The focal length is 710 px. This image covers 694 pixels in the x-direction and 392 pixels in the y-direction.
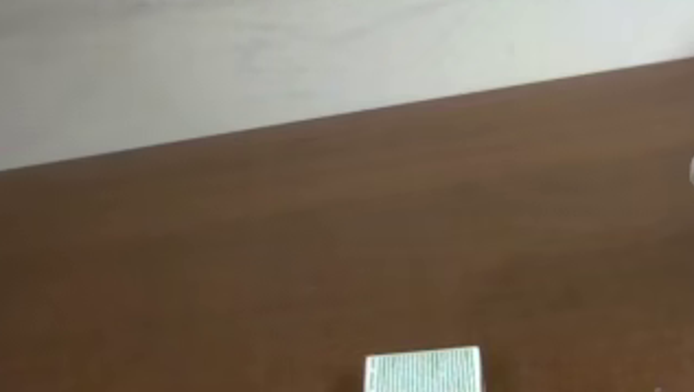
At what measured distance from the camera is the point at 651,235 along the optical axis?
40.6 centimetres

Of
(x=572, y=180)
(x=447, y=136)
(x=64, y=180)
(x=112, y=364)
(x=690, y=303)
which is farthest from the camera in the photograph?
(x=64, y=180)

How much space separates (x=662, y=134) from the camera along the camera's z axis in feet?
1.66

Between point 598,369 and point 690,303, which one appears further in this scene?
point 690,303

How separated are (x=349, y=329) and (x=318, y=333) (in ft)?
0.05

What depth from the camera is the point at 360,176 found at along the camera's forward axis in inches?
20.71

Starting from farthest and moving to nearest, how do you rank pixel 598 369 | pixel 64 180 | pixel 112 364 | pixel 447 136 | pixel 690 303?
pixel 64 180
pixel 447 136
pixel 112 364
pixel 690 303
pixel 598 369

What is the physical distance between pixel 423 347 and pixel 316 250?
117 mm

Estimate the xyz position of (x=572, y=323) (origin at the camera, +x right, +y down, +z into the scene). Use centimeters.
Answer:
(11.4, 6.4, 35.4)

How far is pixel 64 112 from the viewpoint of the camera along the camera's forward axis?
630 mm

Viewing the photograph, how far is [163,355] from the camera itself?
38.6 cm

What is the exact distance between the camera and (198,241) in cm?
48.3

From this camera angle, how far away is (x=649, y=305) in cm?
35.5

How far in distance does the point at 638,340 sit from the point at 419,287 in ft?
0.39

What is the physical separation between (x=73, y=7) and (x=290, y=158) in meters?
0.22

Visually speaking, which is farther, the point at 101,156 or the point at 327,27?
the point at 101,156

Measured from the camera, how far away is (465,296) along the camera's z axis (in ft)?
1.27

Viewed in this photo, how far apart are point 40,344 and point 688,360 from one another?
34.5cm

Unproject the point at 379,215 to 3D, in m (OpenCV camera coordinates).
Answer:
(0.022, 0.013, 0.475)

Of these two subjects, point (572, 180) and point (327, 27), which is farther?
point (327, 27)

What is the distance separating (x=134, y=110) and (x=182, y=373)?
32.4cm

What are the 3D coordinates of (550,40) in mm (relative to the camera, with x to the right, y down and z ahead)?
(176, -134, 605)

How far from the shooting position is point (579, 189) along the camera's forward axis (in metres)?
0.46
